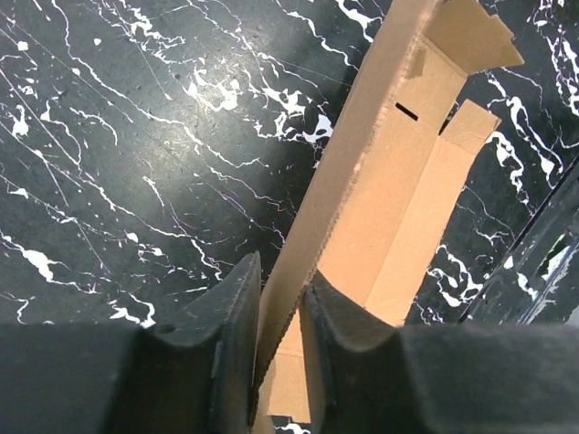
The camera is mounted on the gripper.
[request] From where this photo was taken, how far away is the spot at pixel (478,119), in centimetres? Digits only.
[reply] 31.4
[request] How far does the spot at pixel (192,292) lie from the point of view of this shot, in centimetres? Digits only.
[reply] 29.5
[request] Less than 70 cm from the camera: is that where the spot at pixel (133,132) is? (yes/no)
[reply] Yes
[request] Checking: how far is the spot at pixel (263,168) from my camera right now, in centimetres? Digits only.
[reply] 30.1
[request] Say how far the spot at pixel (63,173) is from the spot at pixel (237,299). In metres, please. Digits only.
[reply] 0.232
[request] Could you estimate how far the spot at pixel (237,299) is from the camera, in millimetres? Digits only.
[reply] 95
